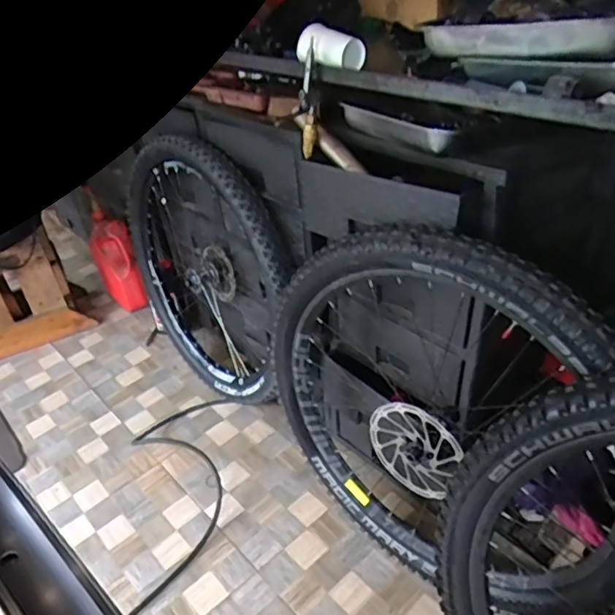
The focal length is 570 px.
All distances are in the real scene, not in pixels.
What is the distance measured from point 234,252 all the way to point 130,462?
1.903ft

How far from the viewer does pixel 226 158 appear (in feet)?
3.934

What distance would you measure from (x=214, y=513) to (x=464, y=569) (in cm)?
63.4

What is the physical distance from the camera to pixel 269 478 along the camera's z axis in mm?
1328

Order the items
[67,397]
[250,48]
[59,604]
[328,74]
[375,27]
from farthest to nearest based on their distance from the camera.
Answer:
[67,397] → [375,27] → [250,48] → [328,74] → [59,604]

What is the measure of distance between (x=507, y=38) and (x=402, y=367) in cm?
63.5

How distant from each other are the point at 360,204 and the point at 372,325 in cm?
29.4

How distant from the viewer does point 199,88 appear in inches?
47.87

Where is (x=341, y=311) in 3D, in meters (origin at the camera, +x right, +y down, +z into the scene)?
(0.069, 0.008, 1.160)

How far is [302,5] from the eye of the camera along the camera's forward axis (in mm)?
1037

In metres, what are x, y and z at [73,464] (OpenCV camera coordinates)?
(-0.589, 0.394, 1.427)

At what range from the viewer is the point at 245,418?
1496 mm

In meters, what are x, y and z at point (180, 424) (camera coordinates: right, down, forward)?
(-0.335, 0.310, 1.500)

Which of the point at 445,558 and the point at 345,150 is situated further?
the point at 345,150

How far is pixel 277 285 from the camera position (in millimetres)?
1158

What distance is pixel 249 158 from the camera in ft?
3.821

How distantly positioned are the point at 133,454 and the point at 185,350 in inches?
13.13

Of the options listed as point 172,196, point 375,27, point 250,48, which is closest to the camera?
point 250,48

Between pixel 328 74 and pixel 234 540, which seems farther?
pixel 234 540

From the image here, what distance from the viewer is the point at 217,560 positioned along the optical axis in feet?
3.847

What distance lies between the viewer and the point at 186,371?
1.663 metres

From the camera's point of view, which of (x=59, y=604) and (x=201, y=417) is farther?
(x=201, y=417)

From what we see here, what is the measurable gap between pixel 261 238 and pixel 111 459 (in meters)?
0.712
